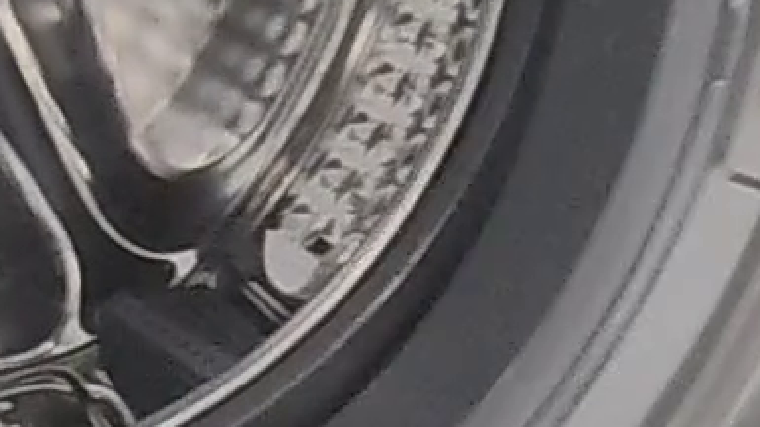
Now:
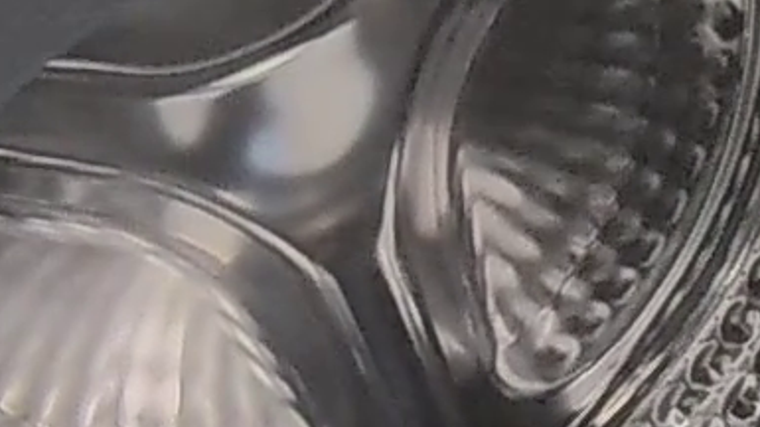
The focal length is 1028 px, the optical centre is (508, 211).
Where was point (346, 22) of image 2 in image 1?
out of view
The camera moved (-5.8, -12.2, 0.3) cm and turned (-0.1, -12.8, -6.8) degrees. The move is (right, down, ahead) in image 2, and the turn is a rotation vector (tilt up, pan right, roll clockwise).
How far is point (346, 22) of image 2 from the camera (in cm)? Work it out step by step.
Same point in image 1: out of view, so can't triangulate
Depth ≈ 38.7 cm
